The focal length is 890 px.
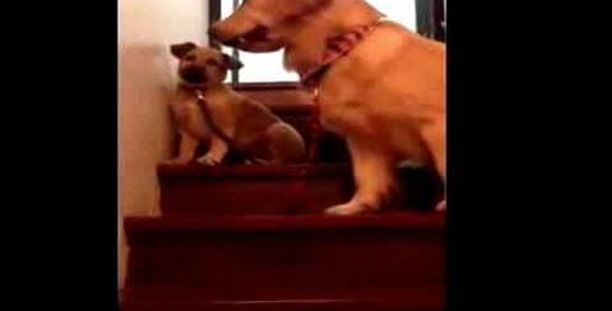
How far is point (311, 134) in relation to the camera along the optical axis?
238 centimetres

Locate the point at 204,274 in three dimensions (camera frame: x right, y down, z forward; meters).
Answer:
(-0.20, 0.23, 1.75)

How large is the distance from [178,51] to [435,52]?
681mm

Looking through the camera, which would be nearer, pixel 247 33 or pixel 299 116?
pixel 247 33

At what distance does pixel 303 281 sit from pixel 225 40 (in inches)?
26.8

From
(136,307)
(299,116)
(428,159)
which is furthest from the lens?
(299,116)

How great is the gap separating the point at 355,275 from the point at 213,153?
0.61m

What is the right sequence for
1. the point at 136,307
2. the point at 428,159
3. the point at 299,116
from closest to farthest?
the point at 136,307 → the point at 428,159 → the point at 299,116

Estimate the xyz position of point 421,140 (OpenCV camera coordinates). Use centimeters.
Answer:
(25, -3, 191)

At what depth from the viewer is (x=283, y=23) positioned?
6.84 ft

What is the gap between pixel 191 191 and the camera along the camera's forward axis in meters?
2.10

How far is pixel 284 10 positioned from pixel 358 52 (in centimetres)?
22

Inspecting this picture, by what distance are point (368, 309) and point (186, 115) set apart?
0.89 metres

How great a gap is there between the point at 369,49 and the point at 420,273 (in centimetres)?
52

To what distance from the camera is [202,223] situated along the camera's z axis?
69.0 inches

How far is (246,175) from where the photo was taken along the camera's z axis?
2.10 metres

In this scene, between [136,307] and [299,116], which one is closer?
[136,307]

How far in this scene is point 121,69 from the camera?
1.72m

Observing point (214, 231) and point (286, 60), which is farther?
point (286, 60)

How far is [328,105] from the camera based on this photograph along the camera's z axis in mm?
1995

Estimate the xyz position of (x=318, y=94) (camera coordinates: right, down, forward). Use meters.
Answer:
(0.03, -0.14, 2.04)

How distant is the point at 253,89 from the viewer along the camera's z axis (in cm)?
292

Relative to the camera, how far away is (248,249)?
5.73 feet
